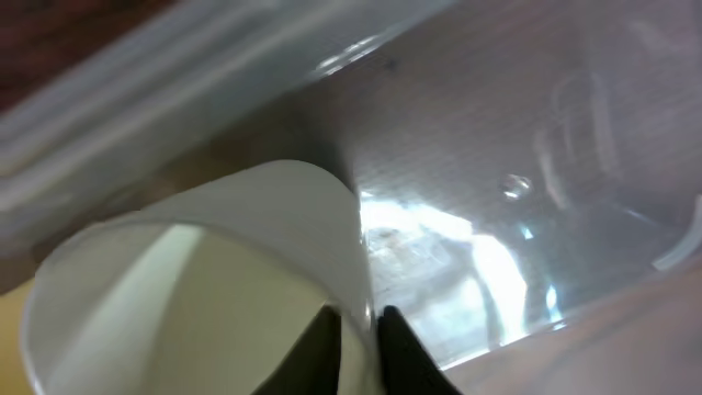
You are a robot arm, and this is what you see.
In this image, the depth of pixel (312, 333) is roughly 77 mm.
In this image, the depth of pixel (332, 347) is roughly 74 mm.
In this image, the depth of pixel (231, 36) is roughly 127 mm.
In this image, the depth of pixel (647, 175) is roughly 152 mm.
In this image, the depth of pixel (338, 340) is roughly 77 mm.
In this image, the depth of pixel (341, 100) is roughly 137 mm.
